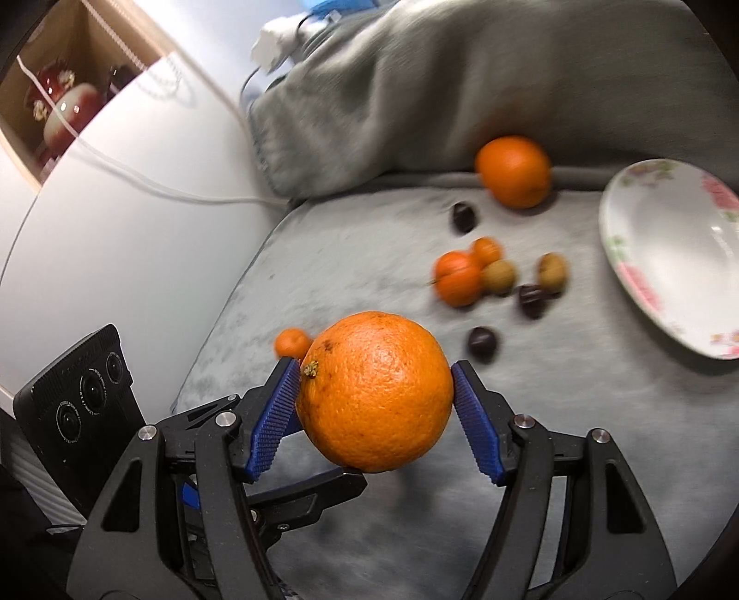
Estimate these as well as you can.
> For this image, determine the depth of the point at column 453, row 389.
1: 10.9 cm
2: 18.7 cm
1
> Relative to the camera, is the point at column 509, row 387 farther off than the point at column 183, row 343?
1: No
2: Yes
1
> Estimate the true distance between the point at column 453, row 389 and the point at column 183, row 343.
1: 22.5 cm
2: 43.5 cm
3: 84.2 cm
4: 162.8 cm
2
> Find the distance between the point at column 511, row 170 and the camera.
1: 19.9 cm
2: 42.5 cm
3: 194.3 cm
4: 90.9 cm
1
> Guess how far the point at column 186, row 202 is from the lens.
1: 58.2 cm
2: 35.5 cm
2
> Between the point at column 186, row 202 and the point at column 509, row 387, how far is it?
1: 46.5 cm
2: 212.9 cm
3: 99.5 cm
1
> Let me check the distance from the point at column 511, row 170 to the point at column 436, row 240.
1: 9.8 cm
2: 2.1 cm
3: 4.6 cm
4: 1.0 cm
1
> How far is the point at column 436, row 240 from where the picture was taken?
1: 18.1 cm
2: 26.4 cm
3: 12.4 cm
2
